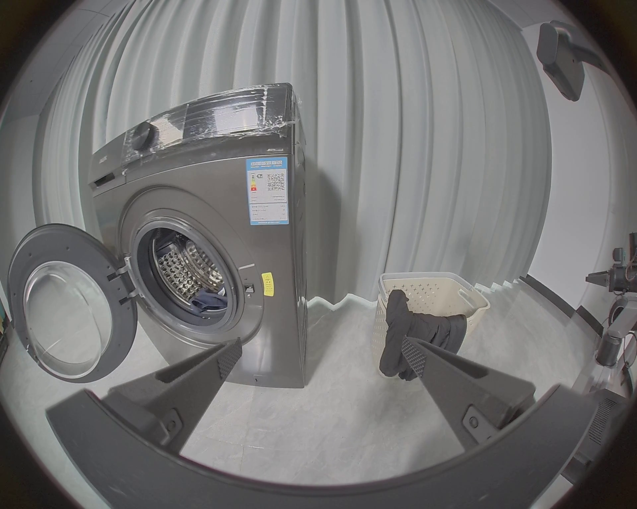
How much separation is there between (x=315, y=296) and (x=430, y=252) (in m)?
0.747

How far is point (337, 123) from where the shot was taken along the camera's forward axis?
64.8 centimetres

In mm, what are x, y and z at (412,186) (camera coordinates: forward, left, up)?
(784, -488, 351)

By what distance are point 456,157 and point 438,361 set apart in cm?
108.4

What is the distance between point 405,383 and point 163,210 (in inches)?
37.03

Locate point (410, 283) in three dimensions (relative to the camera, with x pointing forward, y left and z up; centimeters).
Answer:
(65.5, -38.3, -12.4)

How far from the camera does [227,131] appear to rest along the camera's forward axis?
8.52 inches

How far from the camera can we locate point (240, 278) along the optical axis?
0.343 m

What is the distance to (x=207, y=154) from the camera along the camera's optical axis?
234mm

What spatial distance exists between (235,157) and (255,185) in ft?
0.194

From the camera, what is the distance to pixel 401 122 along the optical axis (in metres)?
0.638

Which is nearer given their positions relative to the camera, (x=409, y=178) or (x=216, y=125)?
(x=216, y=125)

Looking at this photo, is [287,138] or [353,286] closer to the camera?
[287,138]

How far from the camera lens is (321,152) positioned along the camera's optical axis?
0.739 meters

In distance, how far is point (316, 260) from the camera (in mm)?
930

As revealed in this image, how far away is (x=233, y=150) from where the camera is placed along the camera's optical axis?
23.5 centimetres

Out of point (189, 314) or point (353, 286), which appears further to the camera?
point (353, 286)

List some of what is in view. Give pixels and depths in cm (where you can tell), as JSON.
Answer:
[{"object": "grey front-loading washing machine", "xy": [219, 231], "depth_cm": 30.0}, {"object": "clear window", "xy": [69, 301]}, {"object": "perforated steel drum", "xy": [186, 269]}]
